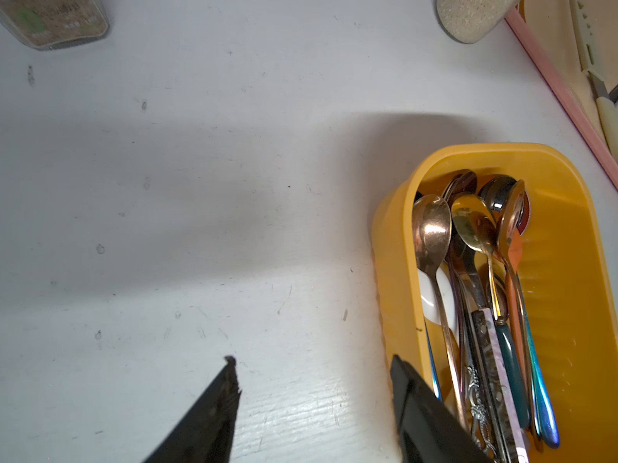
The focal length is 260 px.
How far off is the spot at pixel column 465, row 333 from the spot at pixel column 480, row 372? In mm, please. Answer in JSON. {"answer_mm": 27}
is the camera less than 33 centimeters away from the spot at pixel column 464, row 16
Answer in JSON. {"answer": true}
